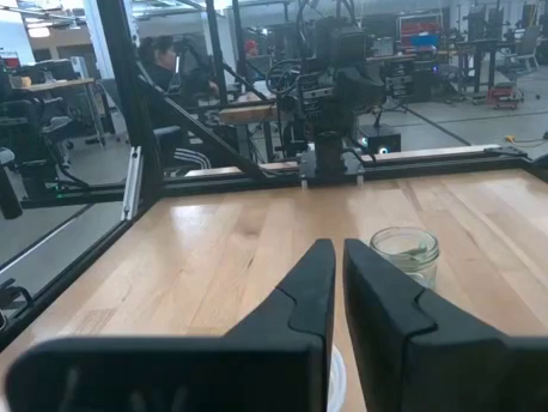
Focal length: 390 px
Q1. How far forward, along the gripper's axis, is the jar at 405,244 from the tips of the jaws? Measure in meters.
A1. around 0.285 m

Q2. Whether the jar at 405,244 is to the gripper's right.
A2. yes

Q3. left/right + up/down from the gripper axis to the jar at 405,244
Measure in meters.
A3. 0.100 m to the right, 0.145 m down

